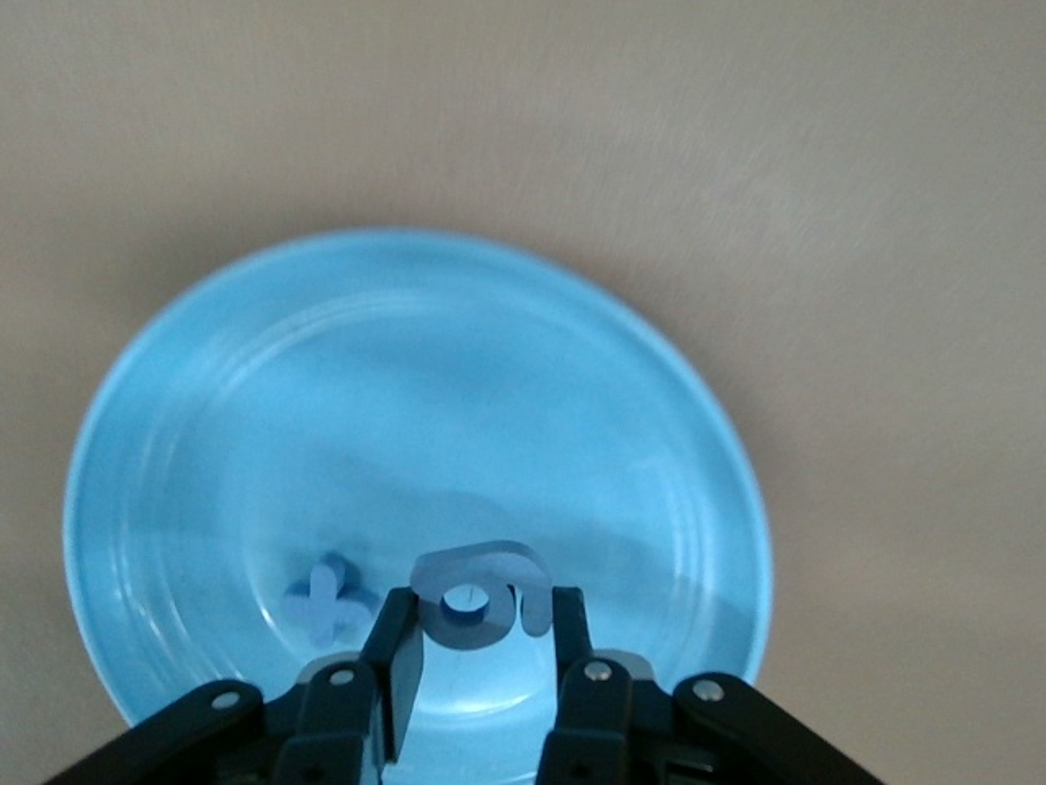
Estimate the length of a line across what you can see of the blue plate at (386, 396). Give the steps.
Real size ≈ 18.1 cm
Edges: (67, 487), (739, 444)
Size in pixels = √((739 − 67)² + (487 − 444)²) = 673 px
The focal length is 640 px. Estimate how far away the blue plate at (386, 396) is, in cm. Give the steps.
Distance from the camera = focal length × real size ÷ size in pixels = 640 × 18.1 ÷ 673 = 17.2 cm
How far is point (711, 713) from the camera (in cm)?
10.2
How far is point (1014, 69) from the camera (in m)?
0.155
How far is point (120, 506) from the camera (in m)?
0.182
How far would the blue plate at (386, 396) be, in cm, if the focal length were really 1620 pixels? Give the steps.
Distance from the camera = focal length × real size ÷ size in pixels = 1620 × 18.1 ÷ 673 = 43.6 cm
